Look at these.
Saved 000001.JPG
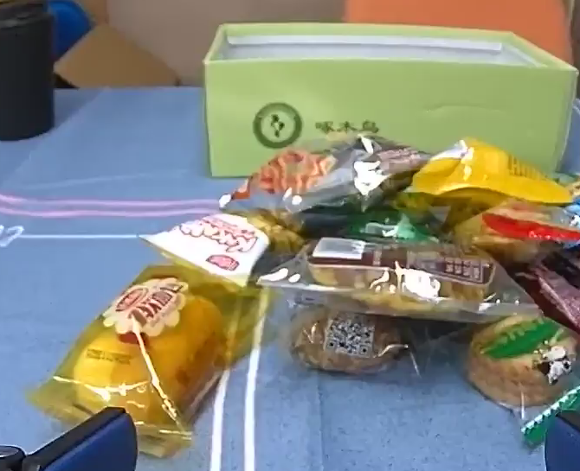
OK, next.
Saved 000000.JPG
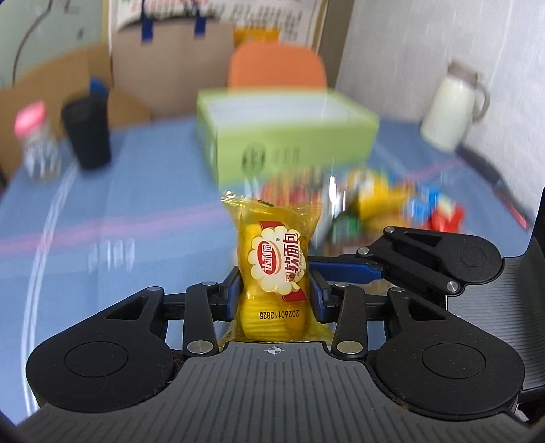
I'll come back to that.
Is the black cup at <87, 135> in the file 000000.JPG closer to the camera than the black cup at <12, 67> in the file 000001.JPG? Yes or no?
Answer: yes
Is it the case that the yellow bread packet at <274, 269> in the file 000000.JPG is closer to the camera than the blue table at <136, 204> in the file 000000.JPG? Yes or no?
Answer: yes
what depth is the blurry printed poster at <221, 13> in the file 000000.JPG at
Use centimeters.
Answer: 79.8 centimetres
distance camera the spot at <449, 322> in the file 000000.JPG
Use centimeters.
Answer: 6.3 centimetres
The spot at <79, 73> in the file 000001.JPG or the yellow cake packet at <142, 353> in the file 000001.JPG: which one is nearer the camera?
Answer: the yellow cake packet at <142, 353> in the file 000001.JPG
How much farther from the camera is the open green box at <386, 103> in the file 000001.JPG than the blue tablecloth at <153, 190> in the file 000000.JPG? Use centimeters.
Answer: 12.7 centimetres
